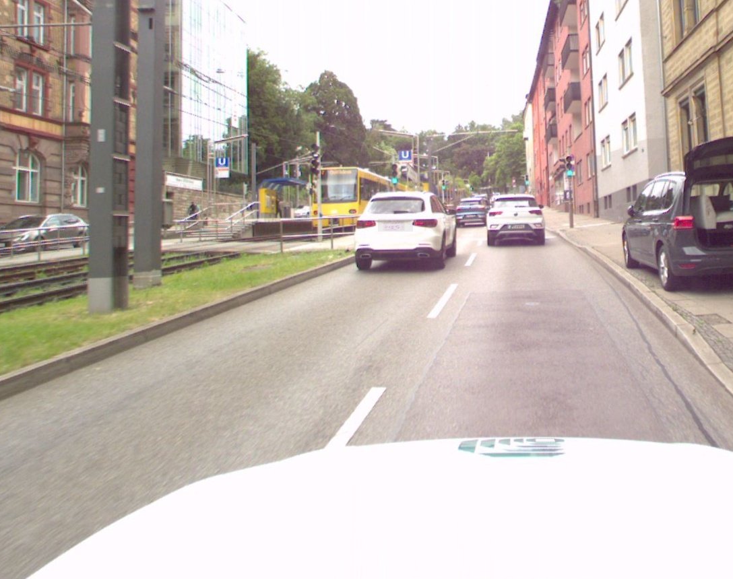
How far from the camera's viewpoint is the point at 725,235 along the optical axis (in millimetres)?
8808

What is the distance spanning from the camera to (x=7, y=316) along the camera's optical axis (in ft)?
32.7

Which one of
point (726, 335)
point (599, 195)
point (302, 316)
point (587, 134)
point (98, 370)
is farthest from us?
point (587, 134)

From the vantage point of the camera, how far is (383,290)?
11.1 m

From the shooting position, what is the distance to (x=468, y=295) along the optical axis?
1008cm

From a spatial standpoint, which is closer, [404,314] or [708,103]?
[404,314]

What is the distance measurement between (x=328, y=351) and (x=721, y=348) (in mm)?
3833

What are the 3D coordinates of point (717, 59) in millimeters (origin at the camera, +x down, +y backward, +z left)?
(-4966, -12802, -7800)

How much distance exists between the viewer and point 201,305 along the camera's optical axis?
943cm

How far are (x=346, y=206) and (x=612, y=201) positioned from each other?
13628mm

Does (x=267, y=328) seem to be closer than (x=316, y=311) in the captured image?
Yes

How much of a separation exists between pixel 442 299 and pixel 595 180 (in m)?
24.2

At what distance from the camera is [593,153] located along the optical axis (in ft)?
102

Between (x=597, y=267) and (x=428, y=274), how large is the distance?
3.49m

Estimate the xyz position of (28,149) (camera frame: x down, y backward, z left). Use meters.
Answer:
(-7.24, -36.64, 16.46)

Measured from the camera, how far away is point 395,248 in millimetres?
12666

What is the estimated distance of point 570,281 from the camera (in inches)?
436

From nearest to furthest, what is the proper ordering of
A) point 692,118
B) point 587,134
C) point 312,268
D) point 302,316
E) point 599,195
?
point 302,316, point 312,268, point 692,118, point 599,195, point 587,134

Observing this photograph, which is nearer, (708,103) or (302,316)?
(302,316)

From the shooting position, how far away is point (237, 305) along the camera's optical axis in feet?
32.5

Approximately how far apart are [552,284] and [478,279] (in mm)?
1532

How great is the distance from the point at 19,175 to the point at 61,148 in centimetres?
261

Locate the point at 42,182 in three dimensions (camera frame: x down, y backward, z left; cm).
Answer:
(-578, -3795, 1627)
